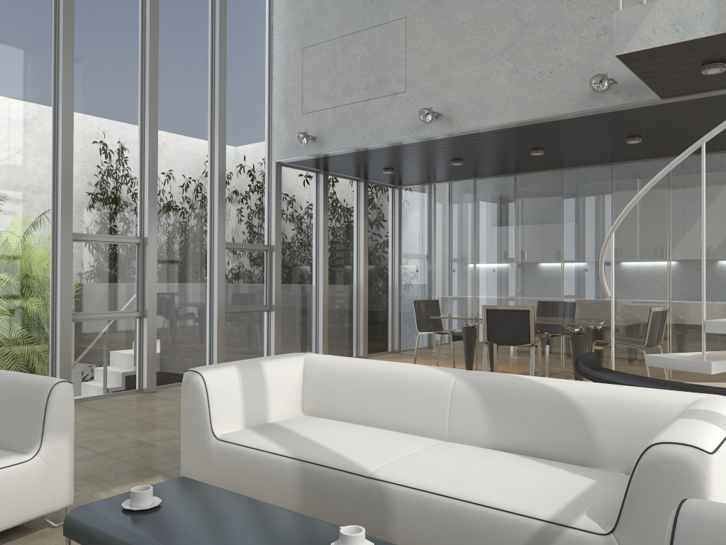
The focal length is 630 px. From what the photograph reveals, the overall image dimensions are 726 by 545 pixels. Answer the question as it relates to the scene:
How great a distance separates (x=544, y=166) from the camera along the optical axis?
8.33 meters

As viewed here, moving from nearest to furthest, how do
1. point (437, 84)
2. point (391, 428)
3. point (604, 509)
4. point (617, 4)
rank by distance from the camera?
point (604, 509) < point (391, 428) < point (617, 4) < point (437, 84)

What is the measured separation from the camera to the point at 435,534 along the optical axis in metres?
2.43

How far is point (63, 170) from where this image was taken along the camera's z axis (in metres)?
5.86

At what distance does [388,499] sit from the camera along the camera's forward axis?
2.57m

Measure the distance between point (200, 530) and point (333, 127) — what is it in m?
5.97

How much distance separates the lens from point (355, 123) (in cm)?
721

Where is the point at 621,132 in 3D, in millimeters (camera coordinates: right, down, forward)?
(2627, -1423, 6391)

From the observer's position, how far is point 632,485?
199 cm

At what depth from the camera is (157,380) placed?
22.2ft

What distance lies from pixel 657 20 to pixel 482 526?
11.3 ft

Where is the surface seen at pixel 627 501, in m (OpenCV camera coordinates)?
(0.84, 0.73, 2.00)

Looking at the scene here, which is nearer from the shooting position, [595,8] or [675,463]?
[675,463]

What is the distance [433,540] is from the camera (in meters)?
2.43

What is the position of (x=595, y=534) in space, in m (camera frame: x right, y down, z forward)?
(0.77, 0.86, 2.07)

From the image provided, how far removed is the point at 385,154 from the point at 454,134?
4.27 ft

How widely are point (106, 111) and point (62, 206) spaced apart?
1.13 meters

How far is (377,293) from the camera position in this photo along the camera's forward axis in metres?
9.90

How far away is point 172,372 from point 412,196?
4.82 m

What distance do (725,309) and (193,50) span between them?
6.81 metres

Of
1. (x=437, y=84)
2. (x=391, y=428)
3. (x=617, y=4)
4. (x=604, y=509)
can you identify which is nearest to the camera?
(x=604, y=509)

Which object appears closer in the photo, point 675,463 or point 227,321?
point 675,463

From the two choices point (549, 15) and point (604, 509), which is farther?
point (549, 15)
